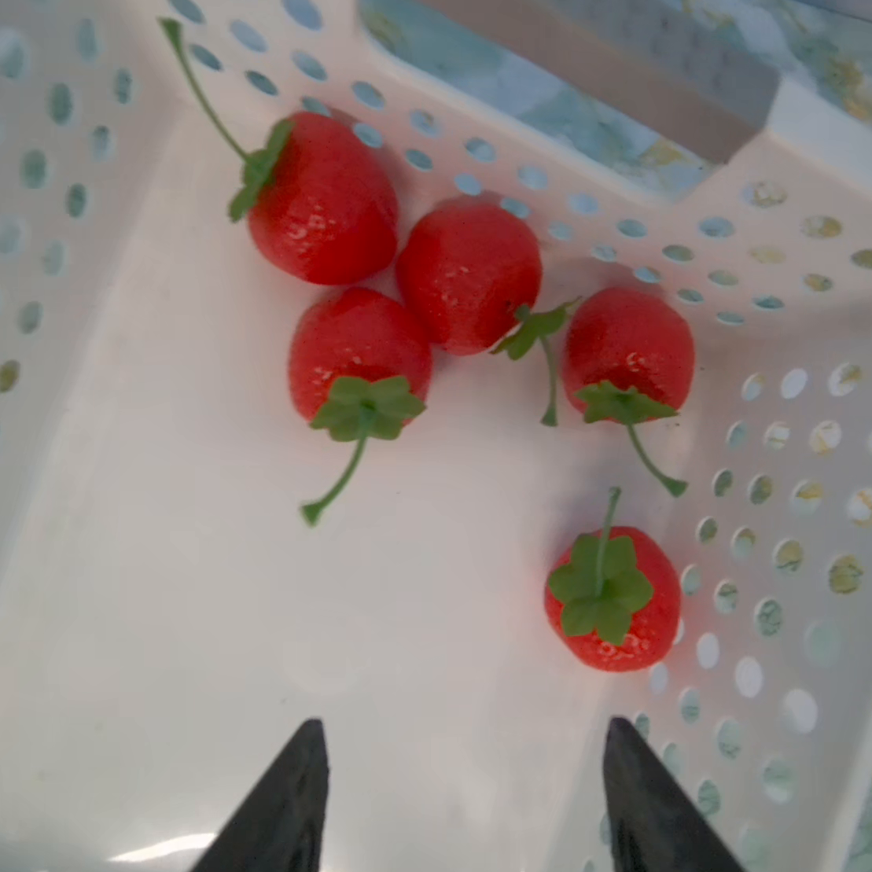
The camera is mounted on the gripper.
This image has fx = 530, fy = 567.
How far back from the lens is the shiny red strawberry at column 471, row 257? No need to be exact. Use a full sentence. The scene depth at the shiny red strawberry at column 471, row 257 is 0.14 meters.
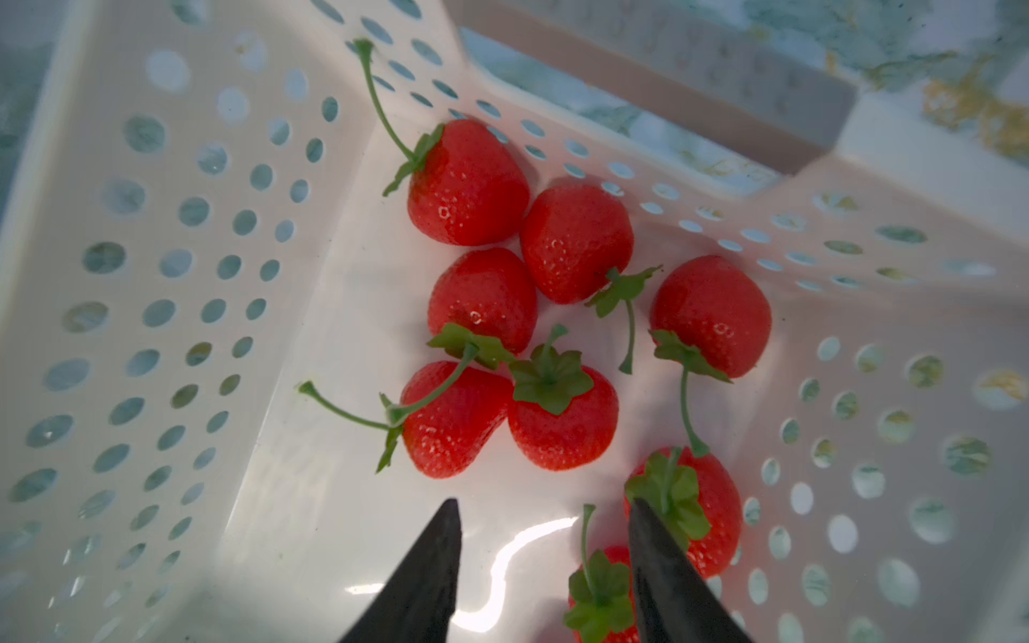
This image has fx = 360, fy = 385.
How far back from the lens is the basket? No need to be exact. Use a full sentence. The scene depth at the basket is 0.11 meters.
